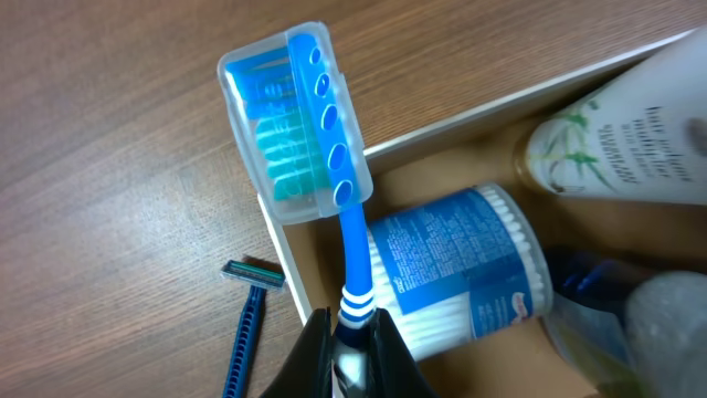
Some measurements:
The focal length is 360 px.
Prompt: depth of the spot at [380, 239]
Report lengths in m. A rough figure will do. Answer in JSON.
Response: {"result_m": 0.18}

Prompt: How much distance separates the camera from the spot at [425, 370] (m)? A rough figure will do. Answer in JSON.
Response: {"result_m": 0.24}

Prompt: Estimate the distance between the camera and the spot at [278, 43]. Report lengths in m. A rough figure will do. Answer in JSON.
Response: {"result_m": 0.08}

Prompt: distance camera the spot at [259, 280]
Report lengths in m. A rough figure will do. Answer in JSON.
Response: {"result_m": 0.23}

